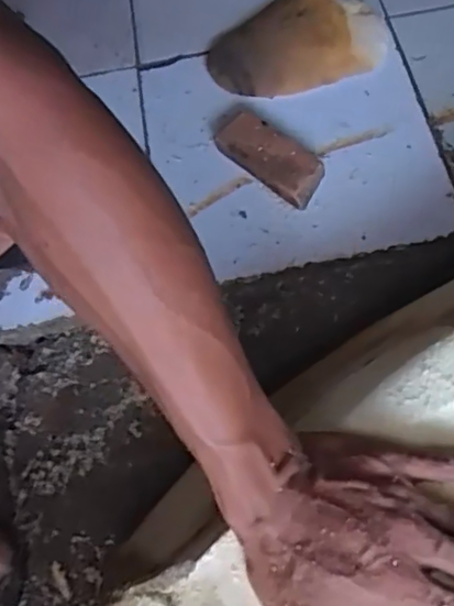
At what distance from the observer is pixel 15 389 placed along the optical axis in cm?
61.5

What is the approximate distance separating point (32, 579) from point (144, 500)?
95 mm

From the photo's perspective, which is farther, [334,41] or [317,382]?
[334,41]

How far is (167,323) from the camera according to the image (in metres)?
0.319

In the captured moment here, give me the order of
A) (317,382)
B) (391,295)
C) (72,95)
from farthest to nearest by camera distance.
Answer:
(391,295)
(317,382)
(72,95)

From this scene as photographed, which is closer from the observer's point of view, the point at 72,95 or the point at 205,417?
the point at 72,95

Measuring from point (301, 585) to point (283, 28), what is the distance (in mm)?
537

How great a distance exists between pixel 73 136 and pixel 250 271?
33.5 cm

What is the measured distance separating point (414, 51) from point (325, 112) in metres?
0.134

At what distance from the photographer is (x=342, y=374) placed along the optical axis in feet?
1.497

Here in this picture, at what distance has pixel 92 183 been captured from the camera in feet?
0.948

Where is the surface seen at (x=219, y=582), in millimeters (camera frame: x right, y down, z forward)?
(-3, 148, 373)

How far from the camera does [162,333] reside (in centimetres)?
32.0

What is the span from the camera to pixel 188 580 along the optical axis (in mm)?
378

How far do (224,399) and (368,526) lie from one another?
0.102 meters

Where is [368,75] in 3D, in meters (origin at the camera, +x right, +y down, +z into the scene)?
(0.153, -0.246, 0.654)

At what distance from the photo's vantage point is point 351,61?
2.139ft

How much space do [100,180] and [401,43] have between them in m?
0.510

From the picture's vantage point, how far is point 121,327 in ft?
1.036

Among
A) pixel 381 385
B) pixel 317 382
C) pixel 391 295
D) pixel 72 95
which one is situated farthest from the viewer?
pixel 391 295

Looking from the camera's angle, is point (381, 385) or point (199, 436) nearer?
point (199, 436)

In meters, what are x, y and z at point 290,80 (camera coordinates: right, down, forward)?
(0.067, -0.236, 0.651)

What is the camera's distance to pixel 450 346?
426mm
